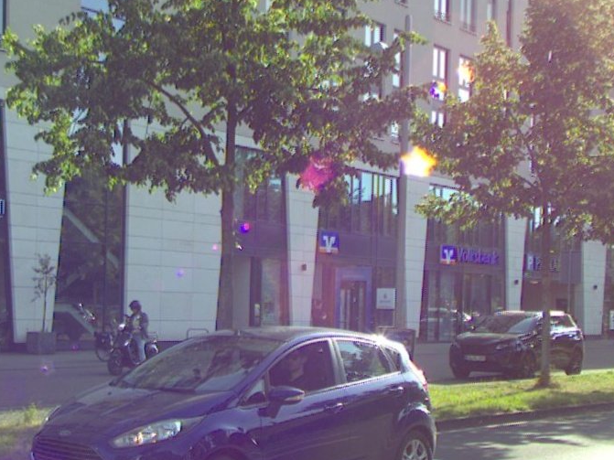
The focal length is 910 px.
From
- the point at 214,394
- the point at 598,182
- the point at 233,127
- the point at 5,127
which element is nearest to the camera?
the point at 214,394

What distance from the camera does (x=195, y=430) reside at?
20.8 ft

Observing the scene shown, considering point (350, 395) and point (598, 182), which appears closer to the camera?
point (350, 395)

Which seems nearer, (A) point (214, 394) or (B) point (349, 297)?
(A) point (214, 394)

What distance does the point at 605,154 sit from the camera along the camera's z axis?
815 inches

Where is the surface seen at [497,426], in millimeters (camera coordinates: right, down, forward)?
(2667, 2755, 13862)

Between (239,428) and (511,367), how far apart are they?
17.3m

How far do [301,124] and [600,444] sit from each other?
5502mm

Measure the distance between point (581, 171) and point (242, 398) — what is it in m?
14.9

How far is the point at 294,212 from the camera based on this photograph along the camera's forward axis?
34588 mm

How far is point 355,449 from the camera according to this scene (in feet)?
24.2

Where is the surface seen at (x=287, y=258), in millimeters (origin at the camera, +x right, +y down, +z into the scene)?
(-788, 1024, 34464)

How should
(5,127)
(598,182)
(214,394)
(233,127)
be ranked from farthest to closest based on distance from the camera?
1. (5,127)
2. (598,182)
3. (233,127)
4. (214,394)

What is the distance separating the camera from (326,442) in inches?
284

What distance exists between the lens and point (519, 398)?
53.2ft

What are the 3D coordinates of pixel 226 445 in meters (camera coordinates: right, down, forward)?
(-0.56, 1.46, 6.33)

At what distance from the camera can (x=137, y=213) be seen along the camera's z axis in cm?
2833

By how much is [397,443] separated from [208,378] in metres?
1.84

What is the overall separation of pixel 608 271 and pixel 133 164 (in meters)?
49.7

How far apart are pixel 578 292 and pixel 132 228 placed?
113ft

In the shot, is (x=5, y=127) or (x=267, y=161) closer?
(x=267, y=161)

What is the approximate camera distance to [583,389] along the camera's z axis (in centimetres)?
1899

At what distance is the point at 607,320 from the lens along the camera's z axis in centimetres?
5699
